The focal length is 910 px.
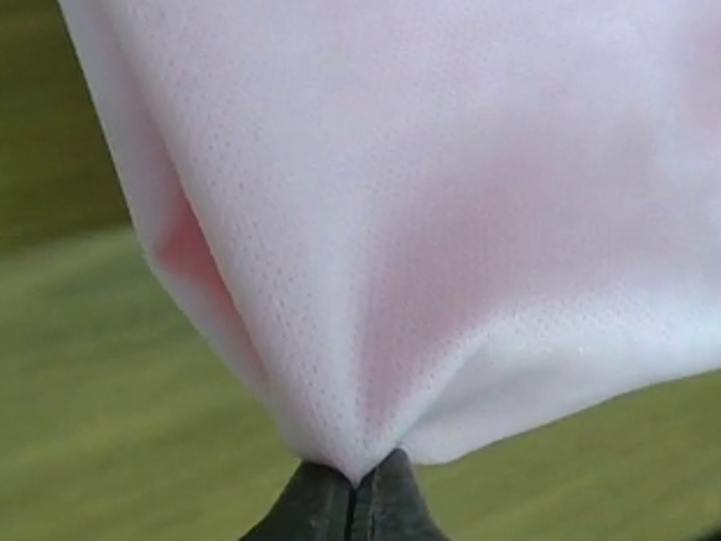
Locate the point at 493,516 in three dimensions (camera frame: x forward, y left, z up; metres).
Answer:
(0.300, -0.045, -0.084)

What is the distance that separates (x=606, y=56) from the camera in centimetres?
18.9

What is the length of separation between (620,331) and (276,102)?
69mm

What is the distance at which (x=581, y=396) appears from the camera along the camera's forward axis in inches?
6.17

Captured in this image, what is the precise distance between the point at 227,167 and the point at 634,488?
0.26m

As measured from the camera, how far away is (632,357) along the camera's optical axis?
0.15 m

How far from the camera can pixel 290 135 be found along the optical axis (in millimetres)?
147

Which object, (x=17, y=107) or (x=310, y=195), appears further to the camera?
(x=17, y=107)

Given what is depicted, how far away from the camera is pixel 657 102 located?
18.7 cm

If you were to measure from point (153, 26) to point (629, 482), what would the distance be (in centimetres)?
26.3

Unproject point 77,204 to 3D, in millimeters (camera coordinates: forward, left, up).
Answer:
(188, 57, 13)

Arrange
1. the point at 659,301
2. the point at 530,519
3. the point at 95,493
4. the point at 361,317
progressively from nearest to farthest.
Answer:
the point at 361,317
the point at 659,301
the point at 95,493
the point at 530,519

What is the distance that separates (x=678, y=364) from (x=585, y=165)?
0.04 meters

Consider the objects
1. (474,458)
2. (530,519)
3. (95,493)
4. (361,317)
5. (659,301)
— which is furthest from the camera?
(530,519)

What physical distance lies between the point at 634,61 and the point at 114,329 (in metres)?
0.13

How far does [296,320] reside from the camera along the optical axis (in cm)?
12.9

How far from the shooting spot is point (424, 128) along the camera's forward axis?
165mm

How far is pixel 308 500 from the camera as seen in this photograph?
11.0 cm

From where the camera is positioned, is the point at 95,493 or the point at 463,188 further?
the point at 95,493

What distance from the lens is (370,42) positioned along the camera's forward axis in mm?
165

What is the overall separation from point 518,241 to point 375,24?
0.156 feet

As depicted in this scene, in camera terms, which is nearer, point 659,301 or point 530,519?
point 659,301

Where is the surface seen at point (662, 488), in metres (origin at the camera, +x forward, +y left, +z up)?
(0.347, -0.120, -0.086)
